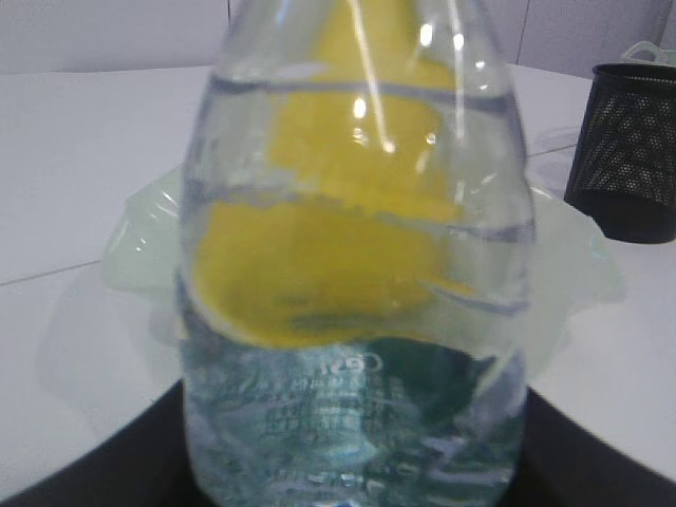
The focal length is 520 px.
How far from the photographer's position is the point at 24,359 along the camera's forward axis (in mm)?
210

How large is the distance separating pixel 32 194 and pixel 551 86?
756 mm

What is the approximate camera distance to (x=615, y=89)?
334 mm

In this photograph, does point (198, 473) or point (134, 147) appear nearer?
point (198, 473)

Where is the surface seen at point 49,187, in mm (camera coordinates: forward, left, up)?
(380, 210, 35)

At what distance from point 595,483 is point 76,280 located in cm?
26.2

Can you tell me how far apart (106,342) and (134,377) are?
0.029m

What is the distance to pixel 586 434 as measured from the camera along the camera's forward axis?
8.0cm

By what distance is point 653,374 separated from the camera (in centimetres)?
21.7

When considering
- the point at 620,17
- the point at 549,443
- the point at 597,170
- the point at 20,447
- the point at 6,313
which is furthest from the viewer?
the point at 620,17

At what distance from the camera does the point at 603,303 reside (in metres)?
0.260

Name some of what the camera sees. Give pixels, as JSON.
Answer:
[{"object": "bottle", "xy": [354, 265]}]

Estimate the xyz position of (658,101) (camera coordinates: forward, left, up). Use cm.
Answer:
(32.5, -19.8, 8.3)

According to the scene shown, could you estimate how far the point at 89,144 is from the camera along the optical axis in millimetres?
470

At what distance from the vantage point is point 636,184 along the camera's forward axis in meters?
0.349

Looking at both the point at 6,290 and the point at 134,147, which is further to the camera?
the point at 134,147

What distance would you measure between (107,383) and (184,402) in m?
0.136

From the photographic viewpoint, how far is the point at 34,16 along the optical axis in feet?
2.386
